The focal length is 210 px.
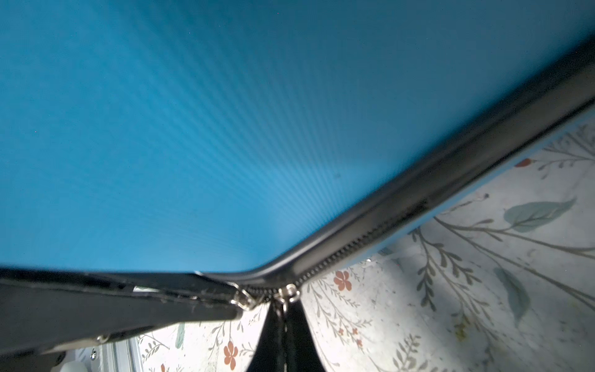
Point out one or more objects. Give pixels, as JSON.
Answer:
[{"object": "black zip track", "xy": [354, 245]}]

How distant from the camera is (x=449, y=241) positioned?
0.138 metres

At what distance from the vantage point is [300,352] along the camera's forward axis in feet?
0.202

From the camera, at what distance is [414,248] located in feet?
0.480

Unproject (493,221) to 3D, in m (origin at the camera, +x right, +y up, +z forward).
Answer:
(0.130, -0.023, 0.130)

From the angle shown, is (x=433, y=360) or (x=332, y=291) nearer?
(x=433, y=360)

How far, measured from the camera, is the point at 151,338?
0.799ft

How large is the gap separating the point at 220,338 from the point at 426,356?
17.1 cm

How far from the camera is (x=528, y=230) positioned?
4.80 inches

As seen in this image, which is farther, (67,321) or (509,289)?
(509,289)

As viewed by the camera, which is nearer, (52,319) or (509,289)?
(52,319)

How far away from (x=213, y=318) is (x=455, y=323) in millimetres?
140

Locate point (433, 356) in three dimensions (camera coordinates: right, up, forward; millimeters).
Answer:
(88, -98, 125)

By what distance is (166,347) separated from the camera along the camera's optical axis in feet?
0.747

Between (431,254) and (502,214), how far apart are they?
4.7 cm

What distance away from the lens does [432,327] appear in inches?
5.08

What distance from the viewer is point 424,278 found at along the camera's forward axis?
138 mm

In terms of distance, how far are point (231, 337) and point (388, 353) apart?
135mm
